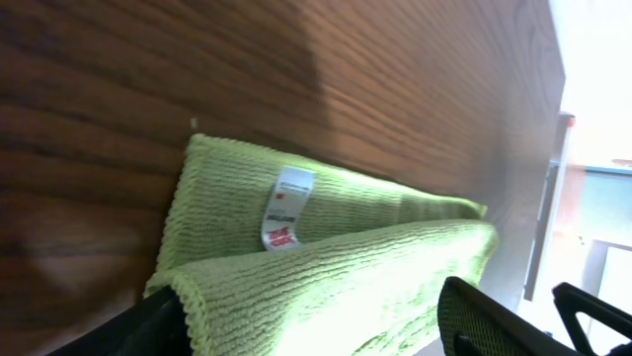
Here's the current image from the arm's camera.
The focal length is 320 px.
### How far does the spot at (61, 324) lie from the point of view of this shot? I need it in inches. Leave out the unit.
3.3

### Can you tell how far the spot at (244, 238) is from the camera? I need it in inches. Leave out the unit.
4.8

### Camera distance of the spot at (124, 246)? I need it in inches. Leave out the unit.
3.7

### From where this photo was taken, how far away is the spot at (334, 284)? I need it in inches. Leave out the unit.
4.8

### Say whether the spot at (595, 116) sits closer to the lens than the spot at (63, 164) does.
nope

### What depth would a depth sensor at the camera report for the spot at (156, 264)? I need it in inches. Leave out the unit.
4.0

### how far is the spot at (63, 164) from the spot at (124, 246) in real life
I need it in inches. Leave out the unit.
1.1

